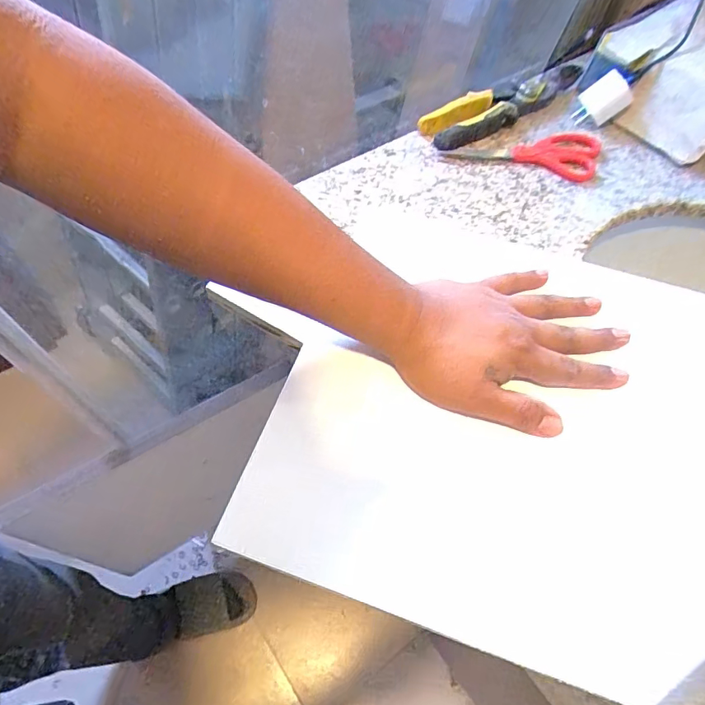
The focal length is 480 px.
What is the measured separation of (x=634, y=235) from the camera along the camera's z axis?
1.738 ft

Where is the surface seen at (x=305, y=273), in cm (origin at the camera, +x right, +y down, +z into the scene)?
(-2.8, -4.6, 28.2)

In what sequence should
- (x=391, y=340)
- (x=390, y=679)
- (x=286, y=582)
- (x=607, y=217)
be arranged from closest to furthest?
(x=391, y=340)
(x=607, y=217)
(x=390, y=679)
(x=286, y=582)

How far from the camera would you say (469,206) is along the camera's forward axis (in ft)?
1.61

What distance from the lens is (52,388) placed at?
1.740ft

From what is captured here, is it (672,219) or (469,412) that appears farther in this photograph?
(672,219)

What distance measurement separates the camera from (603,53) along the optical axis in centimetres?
57.3

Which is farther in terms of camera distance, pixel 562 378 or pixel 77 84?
pixel 562 378

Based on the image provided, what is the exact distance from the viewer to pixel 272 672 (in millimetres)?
1034

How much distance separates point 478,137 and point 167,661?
117.9 cm

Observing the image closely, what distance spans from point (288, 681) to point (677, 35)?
1269 mm

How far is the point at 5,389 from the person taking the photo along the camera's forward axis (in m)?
1.33

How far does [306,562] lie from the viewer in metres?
0.28

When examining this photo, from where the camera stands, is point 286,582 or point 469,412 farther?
point 286,582

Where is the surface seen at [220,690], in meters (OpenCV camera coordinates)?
(-0.283, 0.724, 1.019)

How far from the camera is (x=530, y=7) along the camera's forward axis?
63.1 cm

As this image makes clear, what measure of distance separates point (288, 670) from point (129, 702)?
32.9cm

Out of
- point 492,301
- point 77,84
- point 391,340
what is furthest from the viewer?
point 492,301

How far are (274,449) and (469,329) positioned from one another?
150 millimetres

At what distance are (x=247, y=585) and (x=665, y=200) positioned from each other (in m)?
1.06

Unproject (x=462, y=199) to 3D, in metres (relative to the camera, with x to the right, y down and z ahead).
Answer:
(0.114, -0.159, 0.495)

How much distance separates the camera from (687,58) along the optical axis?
528 mm

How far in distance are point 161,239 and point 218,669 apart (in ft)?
3.59
